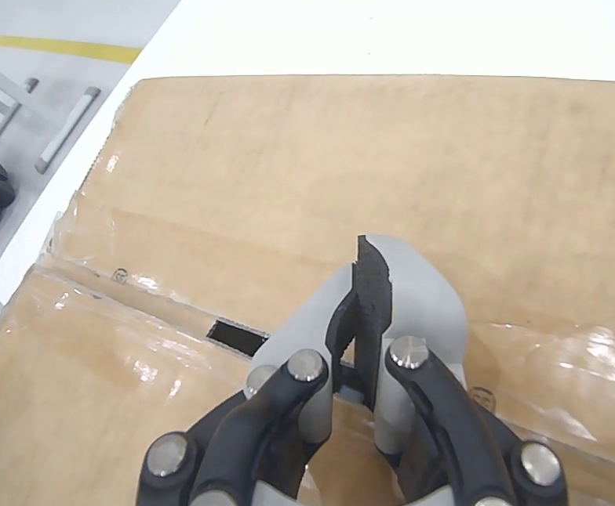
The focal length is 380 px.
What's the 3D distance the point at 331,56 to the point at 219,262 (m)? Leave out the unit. 0.346
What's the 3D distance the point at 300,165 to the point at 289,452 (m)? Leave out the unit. 0.113
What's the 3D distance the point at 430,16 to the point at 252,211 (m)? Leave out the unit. 0.346
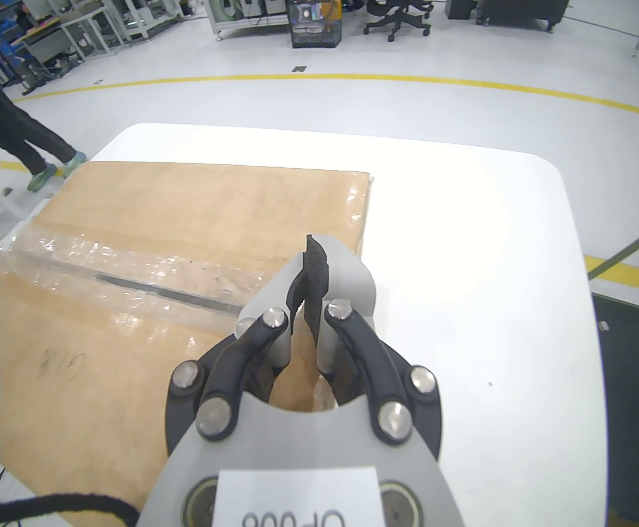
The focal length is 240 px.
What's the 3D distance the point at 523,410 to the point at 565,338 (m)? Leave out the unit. 0.096
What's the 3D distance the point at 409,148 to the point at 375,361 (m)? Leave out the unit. 0.450
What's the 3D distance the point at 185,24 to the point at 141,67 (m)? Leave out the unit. 1.588
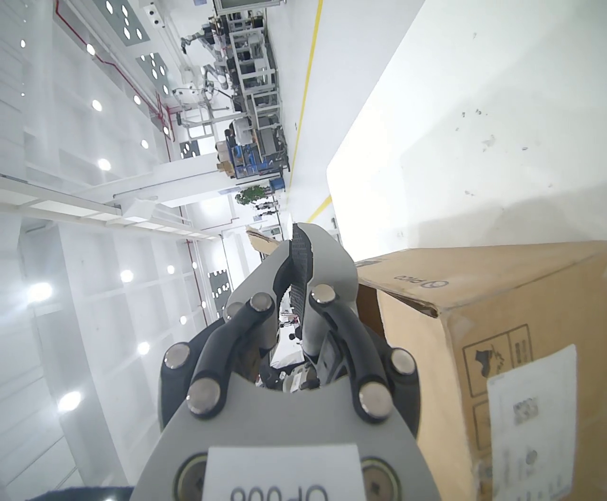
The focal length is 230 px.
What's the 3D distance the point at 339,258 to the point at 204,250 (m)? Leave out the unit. 7.752
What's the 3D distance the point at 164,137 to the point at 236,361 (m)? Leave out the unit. 7.756
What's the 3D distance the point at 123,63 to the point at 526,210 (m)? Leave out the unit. 7.327
